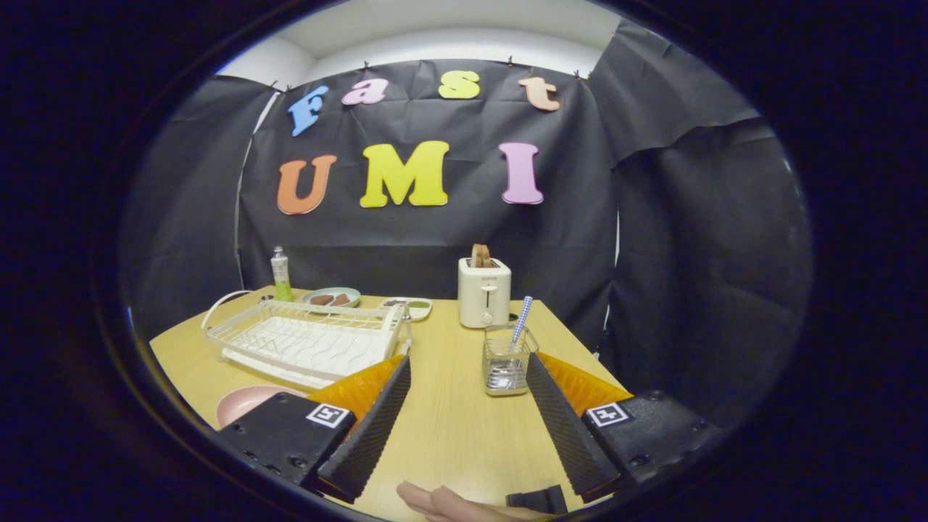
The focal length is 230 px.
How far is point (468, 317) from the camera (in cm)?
55.6
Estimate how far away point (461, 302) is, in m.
0.572
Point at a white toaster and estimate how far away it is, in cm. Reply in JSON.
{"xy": [484, 283], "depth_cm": 53.7}
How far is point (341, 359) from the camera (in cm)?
34.8
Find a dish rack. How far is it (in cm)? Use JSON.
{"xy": [307, 343], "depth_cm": 37.7}
